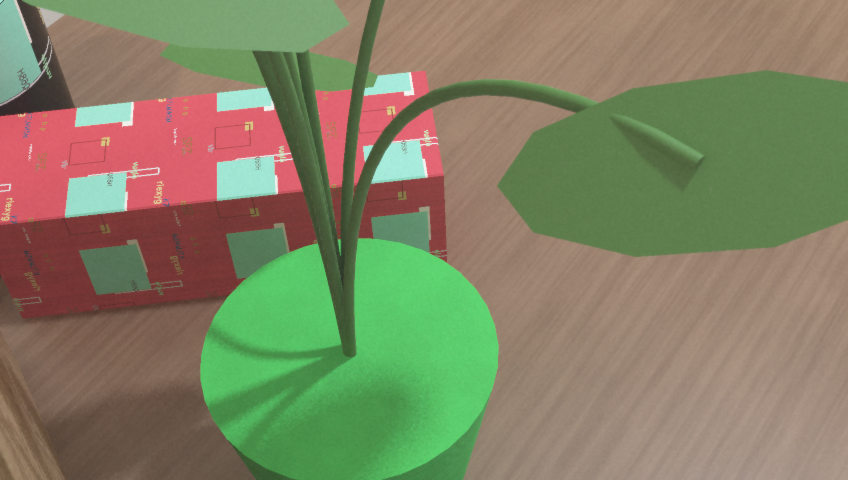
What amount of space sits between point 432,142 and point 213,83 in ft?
0.667

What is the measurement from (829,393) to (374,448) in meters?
0.249

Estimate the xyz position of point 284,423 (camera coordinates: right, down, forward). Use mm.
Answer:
(-52, 69, 441)

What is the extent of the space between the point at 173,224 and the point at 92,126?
0.074m

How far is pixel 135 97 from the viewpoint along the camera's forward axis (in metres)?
0.719

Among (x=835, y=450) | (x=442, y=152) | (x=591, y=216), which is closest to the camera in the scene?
(x=591, y=216)

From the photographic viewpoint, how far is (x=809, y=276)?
0.609 meters

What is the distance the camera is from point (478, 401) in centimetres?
44.4

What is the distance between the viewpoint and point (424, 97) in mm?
307

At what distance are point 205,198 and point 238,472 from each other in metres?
0.130

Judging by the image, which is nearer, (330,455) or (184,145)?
(330,455)

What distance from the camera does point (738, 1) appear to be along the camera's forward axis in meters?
0.756

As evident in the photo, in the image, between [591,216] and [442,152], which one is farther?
[442,152]

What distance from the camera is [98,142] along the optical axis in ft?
1.932

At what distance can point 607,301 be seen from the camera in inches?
23.77

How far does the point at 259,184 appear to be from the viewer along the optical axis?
1.856 ft

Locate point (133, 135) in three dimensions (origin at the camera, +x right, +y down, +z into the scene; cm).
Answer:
(-14.6, -5.2, 59.1)
